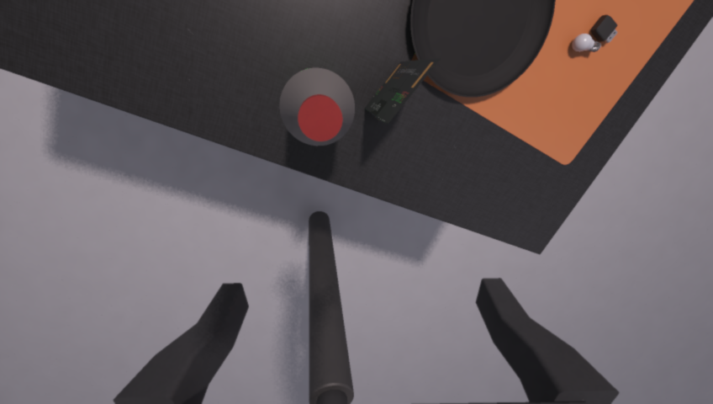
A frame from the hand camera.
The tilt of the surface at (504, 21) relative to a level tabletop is 0 deg.
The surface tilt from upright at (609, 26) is 89 deg.
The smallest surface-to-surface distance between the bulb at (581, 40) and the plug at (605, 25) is 0.6 centimetres.
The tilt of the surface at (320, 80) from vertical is 26 deg.
